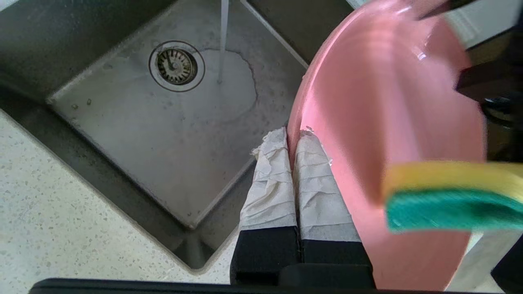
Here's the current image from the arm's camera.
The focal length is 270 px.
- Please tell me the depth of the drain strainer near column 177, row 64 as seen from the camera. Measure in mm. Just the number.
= 595
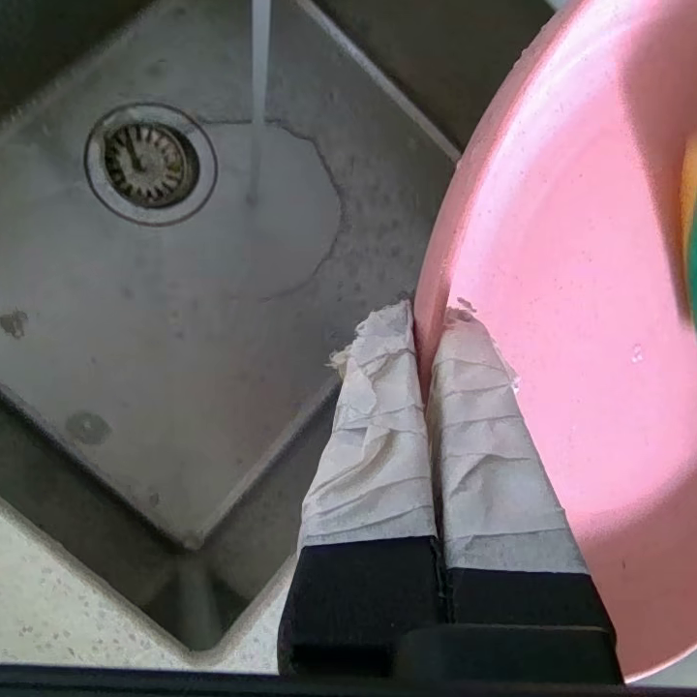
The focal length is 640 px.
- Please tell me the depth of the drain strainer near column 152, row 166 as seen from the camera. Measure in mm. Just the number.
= 594
